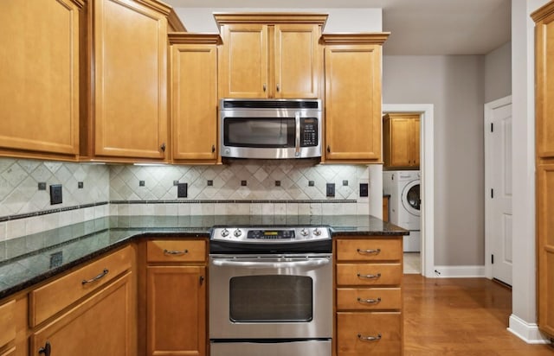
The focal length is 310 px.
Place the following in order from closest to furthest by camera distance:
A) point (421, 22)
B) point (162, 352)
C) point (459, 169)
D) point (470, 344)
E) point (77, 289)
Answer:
point (77, 289)
point (162, 352)
point (470, 344)
point (421, 22)
point (459, 169)

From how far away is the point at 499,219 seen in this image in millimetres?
3725

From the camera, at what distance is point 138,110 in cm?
216

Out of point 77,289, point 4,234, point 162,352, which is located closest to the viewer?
point 77,289

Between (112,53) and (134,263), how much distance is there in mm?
1346

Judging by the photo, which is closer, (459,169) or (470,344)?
(470,344)

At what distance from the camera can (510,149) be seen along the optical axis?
11.8 feet

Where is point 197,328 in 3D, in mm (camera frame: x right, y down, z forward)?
(-519, 989, 2061)

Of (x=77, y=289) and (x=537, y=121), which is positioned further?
(x=537, y=121)

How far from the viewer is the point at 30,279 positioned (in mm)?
1115

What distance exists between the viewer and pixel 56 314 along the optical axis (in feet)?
4.17

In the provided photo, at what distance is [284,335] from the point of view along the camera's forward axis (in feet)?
6.75

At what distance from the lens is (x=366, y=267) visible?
2.05m

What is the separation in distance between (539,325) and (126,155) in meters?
3.27

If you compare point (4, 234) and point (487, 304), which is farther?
point (487, 304)

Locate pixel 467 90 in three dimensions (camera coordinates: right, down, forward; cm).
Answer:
(239, -110, 394)

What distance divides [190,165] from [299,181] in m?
0.95

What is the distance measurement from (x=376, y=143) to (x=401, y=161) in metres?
2.98

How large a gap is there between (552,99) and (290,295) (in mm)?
2323

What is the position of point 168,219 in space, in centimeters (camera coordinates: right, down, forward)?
(-88, 34, 255)

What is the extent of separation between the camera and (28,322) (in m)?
1.13

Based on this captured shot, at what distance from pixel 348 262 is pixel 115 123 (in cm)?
176

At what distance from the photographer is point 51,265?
1275mm
